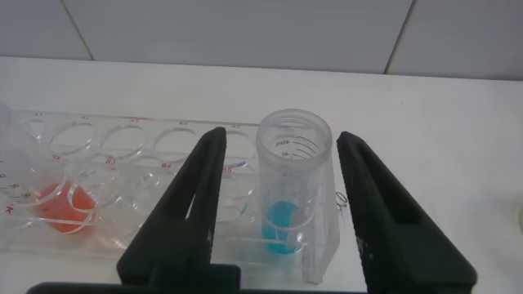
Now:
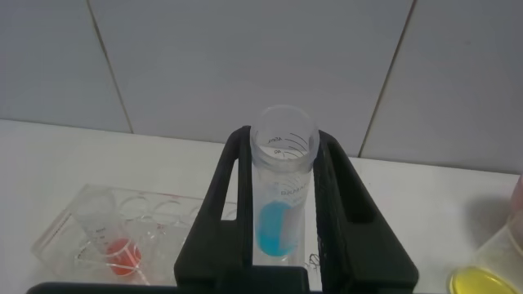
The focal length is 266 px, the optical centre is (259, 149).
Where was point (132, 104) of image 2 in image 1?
[82, 15]
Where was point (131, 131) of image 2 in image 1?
[92, 58]
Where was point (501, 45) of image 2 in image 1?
out of view
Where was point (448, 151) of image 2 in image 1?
[506, 56]
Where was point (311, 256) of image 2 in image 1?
[335, 194]
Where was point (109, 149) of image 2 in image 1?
[63, 80]
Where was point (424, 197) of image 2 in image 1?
[474, 116]
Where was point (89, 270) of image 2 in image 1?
[34, 228]
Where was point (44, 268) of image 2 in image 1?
out of view
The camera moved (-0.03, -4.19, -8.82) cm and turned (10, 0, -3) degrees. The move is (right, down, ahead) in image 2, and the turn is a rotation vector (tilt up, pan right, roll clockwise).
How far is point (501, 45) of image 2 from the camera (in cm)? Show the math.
Match in image 1: out of view, so can't triangulate
Depth by eye ≈ 30.6 cm
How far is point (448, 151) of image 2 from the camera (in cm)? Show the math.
Match in image 1: (506, 56)
Lens distortion: small
Corrected for the turn = (506, 56) rotated by (-10, 0, 3) degrees = (499, 118)
Parallax in x = 499 - 448 = 51 px
Pixels from centre = 499 - 259 = 240 px
Depth = (focal length × move right - pixels from centre × move ahead) / parallax = (266 × (-0.03) - 240 × (-8.82)) / 51 = (-7.98 - (-2116.8)) / 51 = 2108.82 / 51 = 41.3 cm
